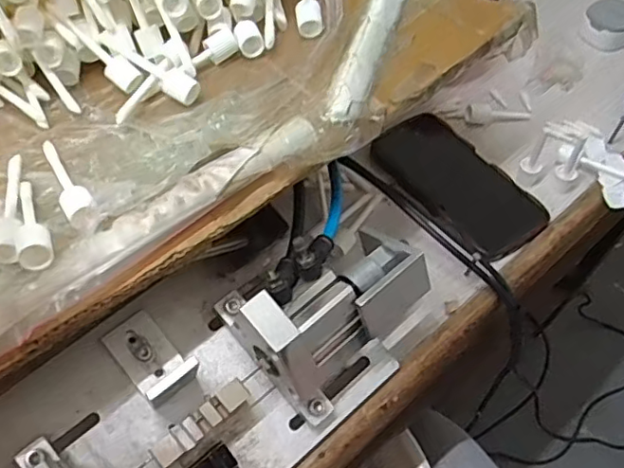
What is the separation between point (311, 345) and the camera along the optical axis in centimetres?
37.2

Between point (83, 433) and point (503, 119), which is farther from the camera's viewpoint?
point (503, 119)

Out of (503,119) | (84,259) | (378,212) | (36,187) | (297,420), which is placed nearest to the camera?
(84,259)

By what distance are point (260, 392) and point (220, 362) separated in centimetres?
3.6

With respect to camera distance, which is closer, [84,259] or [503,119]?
[84,259]

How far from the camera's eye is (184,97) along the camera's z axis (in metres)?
0.409

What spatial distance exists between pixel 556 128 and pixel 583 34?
0.157m

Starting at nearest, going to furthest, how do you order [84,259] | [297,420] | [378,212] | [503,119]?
[84,259] < [297,420] < [378,212] < [503,119]

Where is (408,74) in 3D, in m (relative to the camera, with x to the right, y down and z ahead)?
(0.068, -0.113, 0.427)

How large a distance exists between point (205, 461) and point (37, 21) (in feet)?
1.036

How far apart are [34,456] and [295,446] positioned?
0.551 feet

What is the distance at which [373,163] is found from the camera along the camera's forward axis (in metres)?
0.587

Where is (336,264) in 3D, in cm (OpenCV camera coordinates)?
(2.1, 2.7, 50.7)

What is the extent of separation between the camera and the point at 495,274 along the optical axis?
483mm

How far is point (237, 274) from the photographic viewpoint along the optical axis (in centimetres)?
43.3

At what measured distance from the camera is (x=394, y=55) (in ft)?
1.425

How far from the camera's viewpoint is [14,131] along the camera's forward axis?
401 mm

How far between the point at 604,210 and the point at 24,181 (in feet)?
1.571

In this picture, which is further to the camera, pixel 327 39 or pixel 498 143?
pixel 498 143

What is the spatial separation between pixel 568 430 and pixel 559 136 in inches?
30.57

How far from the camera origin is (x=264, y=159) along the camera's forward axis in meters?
0.370

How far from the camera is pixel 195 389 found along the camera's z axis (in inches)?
15.71

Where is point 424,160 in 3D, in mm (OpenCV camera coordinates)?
(138, -90, 737)
